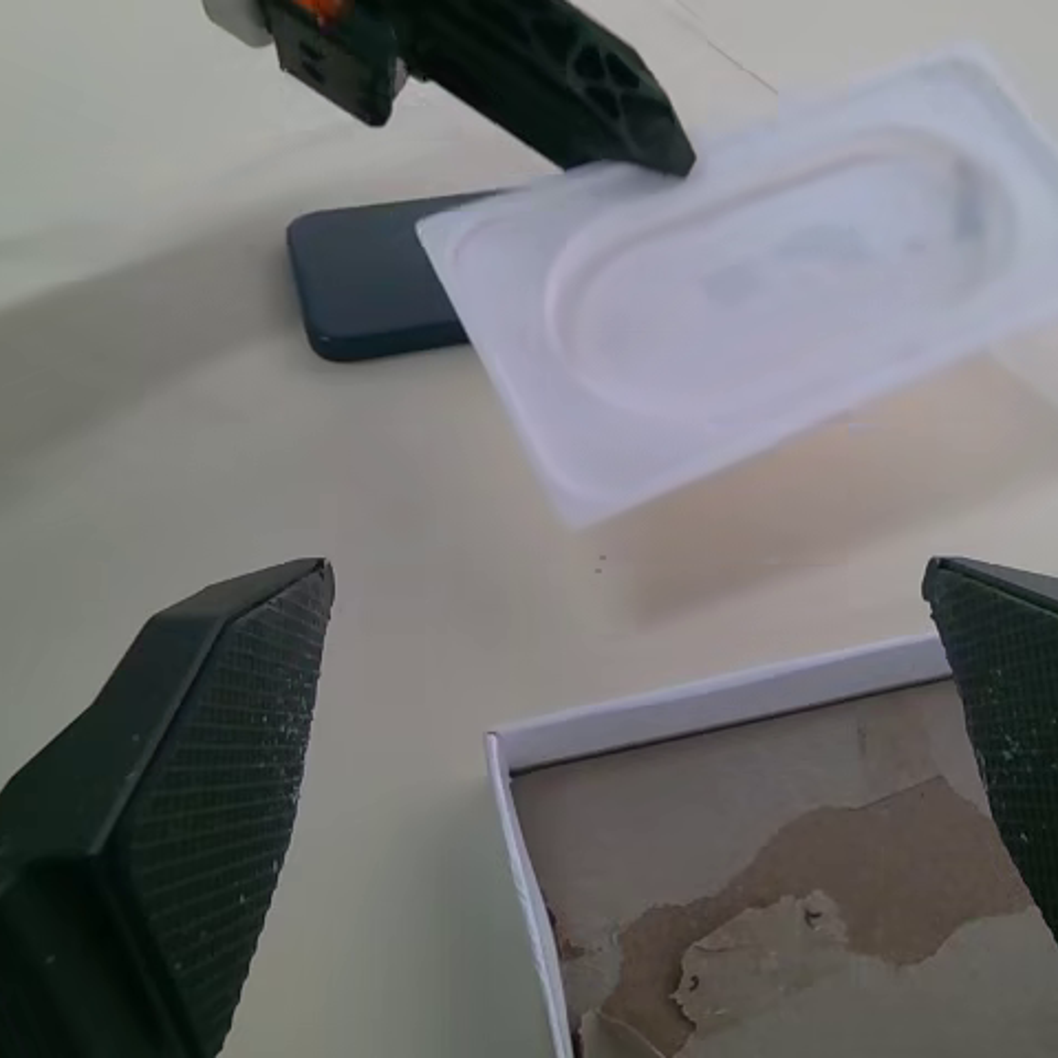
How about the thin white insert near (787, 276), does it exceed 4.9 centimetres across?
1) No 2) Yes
2)

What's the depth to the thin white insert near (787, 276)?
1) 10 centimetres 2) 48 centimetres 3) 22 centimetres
3)

